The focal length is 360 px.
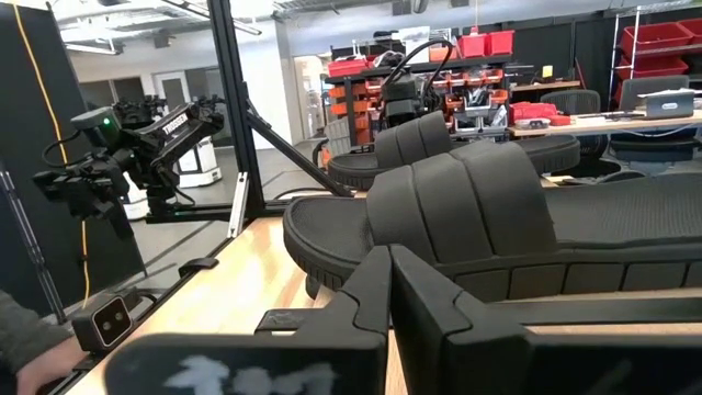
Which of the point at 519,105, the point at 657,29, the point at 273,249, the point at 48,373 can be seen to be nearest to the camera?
the point at 48,373

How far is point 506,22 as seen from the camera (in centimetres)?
349.2

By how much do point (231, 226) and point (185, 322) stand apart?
0.28 metres

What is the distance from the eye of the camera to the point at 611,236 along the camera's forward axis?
15.8 centimetres

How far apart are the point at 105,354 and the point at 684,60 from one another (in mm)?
4452

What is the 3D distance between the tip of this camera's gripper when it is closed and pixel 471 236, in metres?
0.06

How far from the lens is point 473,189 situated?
15.3cm

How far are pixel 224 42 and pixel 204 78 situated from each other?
3.98 meters

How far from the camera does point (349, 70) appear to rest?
226.0 centimetres

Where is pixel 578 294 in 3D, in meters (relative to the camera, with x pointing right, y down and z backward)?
(0.101, 0.043, -0.157)

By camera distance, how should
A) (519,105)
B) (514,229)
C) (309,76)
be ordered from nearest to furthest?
(514,229) → (519,105) → (309,76)

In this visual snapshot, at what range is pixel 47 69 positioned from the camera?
1691 mm

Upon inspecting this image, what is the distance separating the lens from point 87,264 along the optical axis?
1.85 metres

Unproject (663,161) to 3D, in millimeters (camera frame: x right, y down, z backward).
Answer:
(1897, -220, -2149)

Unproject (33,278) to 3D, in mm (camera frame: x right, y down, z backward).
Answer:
(-1482, 372, -1629)

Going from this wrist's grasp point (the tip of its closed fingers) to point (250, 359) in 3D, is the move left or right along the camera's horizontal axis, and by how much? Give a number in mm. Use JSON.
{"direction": "left", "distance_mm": 21}

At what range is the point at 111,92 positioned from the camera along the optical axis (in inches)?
165.00

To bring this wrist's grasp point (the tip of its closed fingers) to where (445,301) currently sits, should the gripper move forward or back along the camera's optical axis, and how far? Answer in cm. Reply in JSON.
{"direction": "back", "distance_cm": 4.0}

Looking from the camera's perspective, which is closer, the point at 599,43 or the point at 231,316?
the point at 231,316

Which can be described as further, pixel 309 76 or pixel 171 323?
pixel 309 76

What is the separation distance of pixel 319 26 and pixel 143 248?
10.390 feet

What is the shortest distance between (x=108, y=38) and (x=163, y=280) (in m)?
3.56

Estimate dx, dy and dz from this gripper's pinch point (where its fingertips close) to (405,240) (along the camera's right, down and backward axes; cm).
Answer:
(1.3, 0.1, -5.2)

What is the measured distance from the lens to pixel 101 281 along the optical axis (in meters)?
1.92

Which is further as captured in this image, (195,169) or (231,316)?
(195,169)

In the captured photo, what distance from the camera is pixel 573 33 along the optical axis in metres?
3.34

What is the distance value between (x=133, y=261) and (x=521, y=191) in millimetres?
2433
